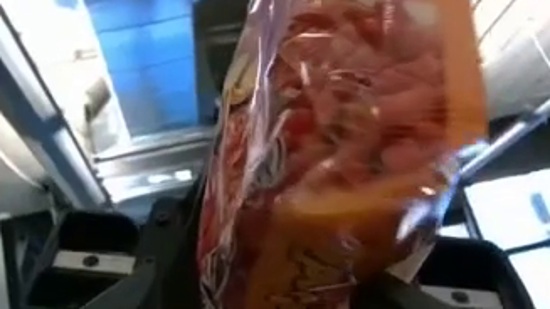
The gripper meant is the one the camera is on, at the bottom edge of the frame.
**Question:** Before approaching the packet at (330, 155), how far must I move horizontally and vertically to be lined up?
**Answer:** 0.8 cm to the right and 3.1 cm up to line up with the packet at (330, 155).

